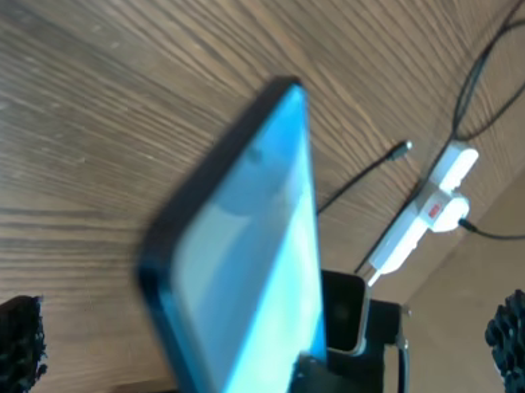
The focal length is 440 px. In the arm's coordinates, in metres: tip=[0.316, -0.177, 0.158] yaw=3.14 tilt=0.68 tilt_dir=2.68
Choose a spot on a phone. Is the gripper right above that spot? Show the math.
Phone: pixel (227, 266)
Going straight down, the gripper lands at: (244, 309)
Error right in the picture: about -0.002 m
Error up in the picture: about 0.015 m
Picture right, in the arm's axes = (cos(yaw), sin(yaw)) = (cos(3.14), sin(3.14)) = (-1.000, 0.002)
Picture up, in the arm's axes = (-sin(yaw), cos(yaw)) = (-0.002, -1.000)
Move = error right * picture right + error up * picture up = -0.002 * (-1.000, 0.002) + 0.015 * (-0.002, -1.000) = (0.002, -0.015) m
Target = tip + move = (0.316, -0.177) + (0.002, -0.015) = (0.318, -0.192) m
Length of the move = sqrt(0.002^2 + (-0.015)^2) = 0.015 m
Lined up (within 0.02 m)? 0.015 < 0.02, so yes
